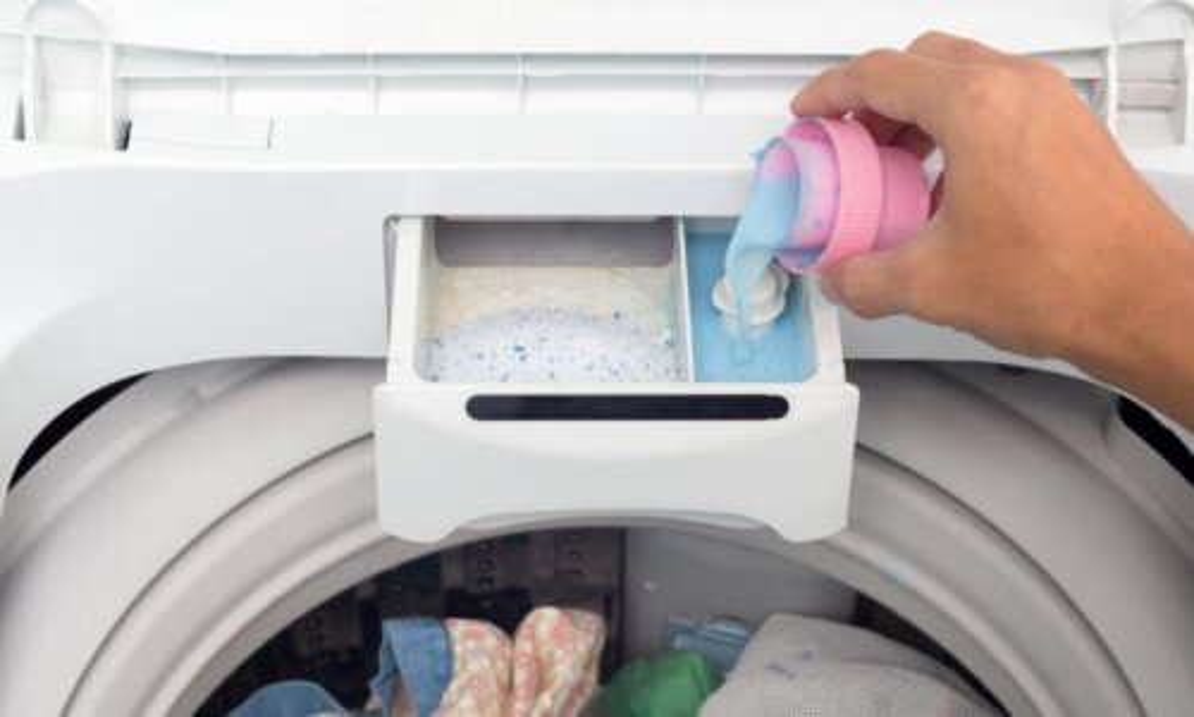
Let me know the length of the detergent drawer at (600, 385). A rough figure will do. ~16 cm.
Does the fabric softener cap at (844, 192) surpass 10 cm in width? Nope.
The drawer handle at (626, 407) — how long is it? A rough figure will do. ~11 cm.
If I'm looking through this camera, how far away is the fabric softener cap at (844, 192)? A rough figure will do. ~76 cm.
